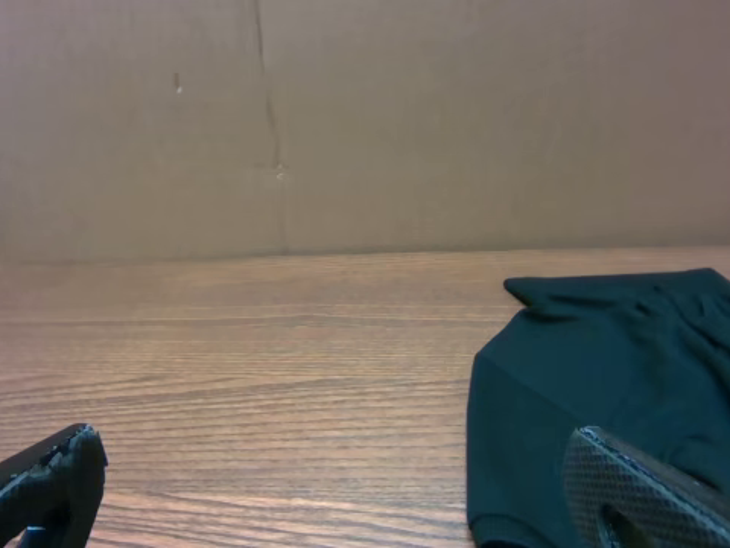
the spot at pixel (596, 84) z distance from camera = 53.6 centimeters
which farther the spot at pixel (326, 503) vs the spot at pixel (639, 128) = the spot at pixel (639, 128)
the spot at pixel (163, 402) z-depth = 38.8 centimeters
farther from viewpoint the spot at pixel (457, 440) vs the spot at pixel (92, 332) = the spot at pixel (92, 332)
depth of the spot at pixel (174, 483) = 31.6 centimeters
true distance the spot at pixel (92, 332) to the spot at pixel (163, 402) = 16.3 centimeters
